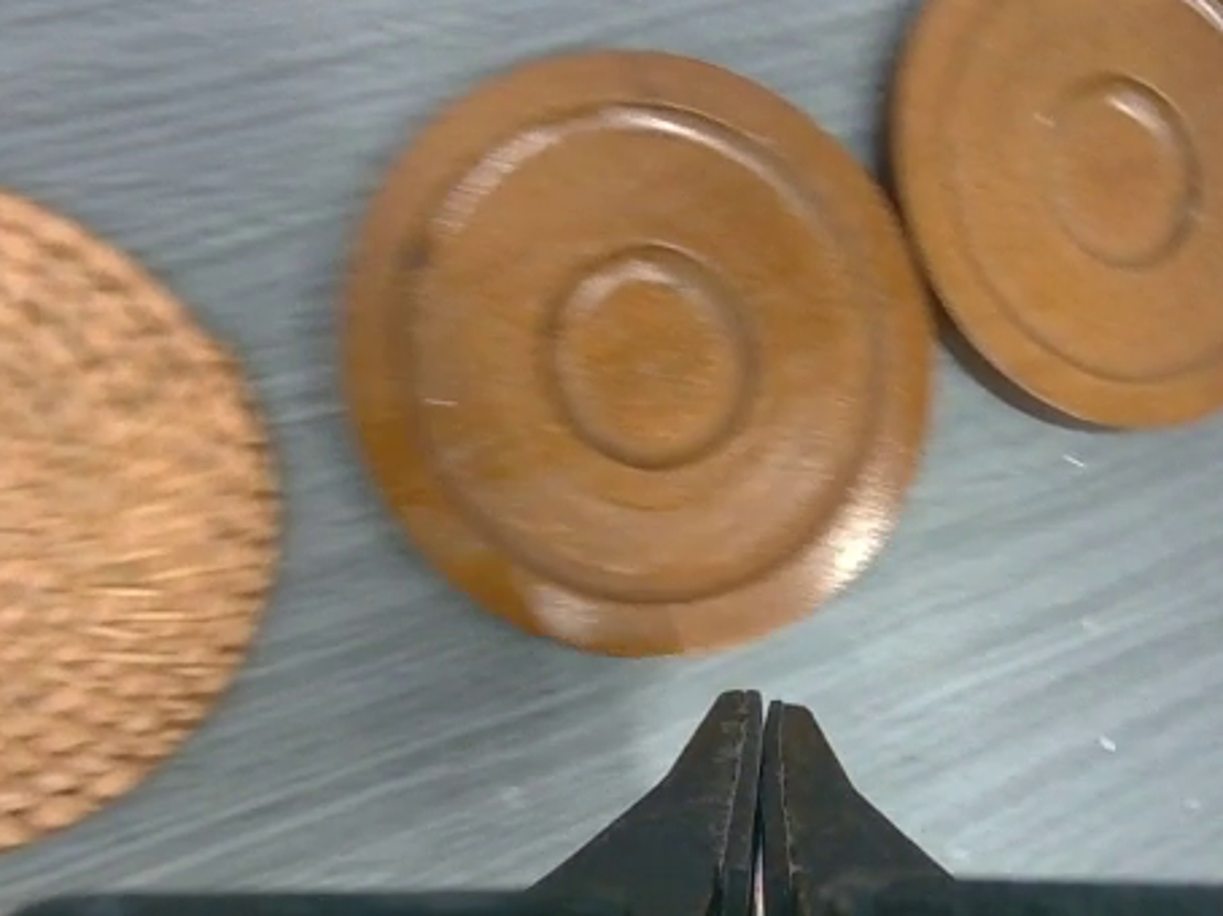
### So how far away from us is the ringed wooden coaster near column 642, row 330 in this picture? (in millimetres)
194

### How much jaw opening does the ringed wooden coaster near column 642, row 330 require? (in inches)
4.1

